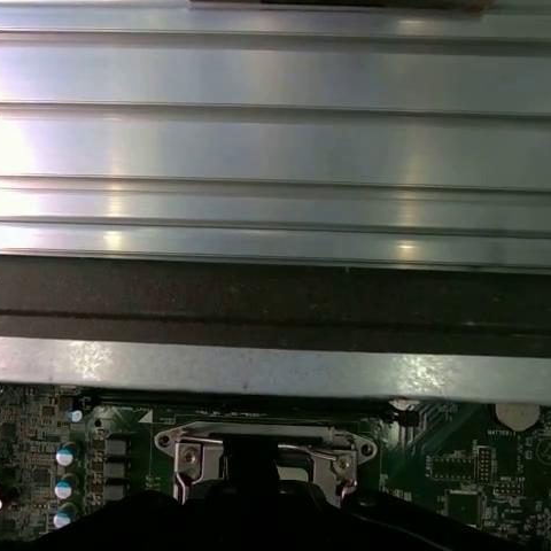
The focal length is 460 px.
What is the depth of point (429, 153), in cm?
23.3
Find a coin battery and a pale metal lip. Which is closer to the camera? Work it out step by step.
Coin battery: pixel (512, 417), depth ≈ 20.3 cm
Pale metal lip: pixel (234, 370), depth ≈ 6.6 cm
Compare the depths: 6.6 < 20.3
Closer to the camera: pale metal lip
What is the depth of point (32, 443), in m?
0.214
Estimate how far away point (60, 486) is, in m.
0.205
